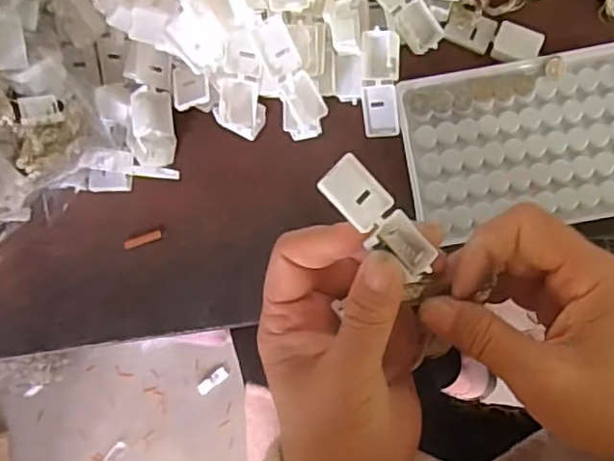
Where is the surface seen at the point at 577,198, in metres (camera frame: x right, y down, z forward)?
(0.147, -0.018, 0.325)

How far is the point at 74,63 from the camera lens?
39.2cm

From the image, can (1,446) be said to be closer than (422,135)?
No

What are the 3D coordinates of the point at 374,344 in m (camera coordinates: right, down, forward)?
(0.028, 0.047, 0.249)

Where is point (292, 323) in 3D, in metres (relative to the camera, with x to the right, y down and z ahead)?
(-0.005, 0.041, 0.271)

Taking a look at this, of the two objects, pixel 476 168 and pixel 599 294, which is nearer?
pixel 599 294

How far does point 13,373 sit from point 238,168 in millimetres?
919

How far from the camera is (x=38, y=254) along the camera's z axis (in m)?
0.391

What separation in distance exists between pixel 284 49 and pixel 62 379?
3.159ft

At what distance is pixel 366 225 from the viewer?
0.247 metres

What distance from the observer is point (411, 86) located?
34.8cm

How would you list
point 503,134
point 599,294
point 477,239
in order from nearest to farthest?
point 599,294 → point 477,239 → point 503,134

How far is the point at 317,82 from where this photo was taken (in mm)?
351

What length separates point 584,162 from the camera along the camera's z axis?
12.93 inches

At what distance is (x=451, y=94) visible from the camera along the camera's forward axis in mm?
344

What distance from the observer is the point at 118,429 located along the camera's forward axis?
111.6 cm

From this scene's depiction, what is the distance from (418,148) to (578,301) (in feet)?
0.476

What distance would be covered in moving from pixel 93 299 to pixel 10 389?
85.4 centimetres

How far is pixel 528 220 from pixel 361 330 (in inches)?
3.15

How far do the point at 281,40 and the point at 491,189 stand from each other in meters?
0.135

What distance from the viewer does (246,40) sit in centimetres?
34.1

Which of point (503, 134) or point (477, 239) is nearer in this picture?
point (477, 239)

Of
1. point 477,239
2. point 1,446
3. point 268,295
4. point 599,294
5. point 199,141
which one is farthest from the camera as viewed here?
point 1,446
